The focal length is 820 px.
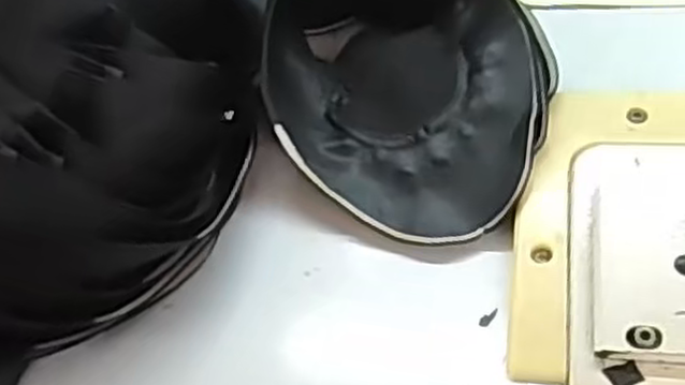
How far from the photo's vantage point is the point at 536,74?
497mm

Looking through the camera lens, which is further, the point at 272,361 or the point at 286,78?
the point at 286,78

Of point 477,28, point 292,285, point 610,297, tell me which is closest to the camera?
point 610,297

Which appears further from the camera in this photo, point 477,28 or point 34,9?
point 477,28

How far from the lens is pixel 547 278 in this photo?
435 mm

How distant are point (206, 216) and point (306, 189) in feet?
0.215

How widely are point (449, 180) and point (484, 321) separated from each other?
0.094 metres

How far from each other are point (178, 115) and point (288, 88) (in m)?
0.082

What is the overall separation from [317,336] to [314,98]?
16.9 cm

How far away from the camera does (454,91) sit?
1.686 ft

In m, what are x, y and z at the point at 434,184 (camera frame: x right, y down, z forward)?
(0.056, -0.005, 0.491)

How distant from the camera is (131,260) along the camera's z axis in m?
0.456

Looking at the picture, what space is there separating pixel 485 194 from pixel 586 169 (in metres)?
0.060

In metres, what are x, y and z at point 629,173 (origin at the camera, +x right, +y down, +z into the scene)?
(0.165, -0.011, 0.459)

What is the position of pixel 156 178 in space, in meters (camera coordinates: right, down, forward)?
(-0.105, -0.008, 0.472)

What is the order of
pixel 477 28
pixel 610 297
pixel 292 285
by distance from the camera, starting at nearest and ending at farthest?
pixel 610 297 → pixel 292 285 → pixel 477 28

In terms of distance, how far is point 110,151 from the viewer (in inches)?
17.71

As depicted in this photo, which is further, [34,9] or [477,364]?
[34,9]

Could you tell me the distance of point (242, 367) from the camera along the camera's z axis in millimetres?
443

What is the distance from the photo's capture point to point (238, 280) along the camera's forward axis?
0.483 m

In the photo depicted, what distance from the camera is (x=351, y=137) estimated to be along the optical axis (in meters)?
0.523

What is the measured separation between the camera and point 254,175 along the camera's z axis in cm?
54.1

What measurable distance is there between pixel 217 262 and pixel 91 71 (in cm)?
13.1
